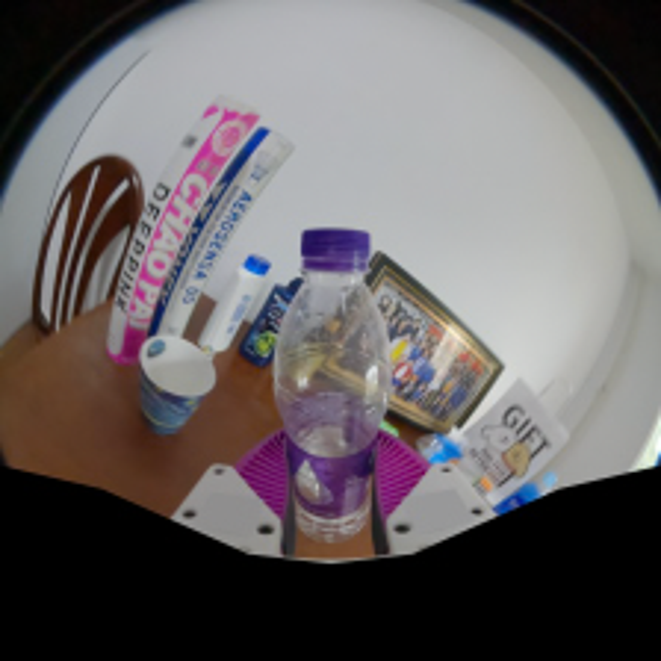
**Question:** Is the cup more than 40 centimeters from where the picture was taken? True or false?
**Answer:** false

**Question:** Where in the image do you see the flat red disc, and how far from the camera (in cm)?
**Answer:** No flat red disc in view, so I can't say.

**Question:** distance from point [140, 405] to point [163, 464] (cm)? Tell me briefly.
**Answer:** Just about 9.1 centimeters.

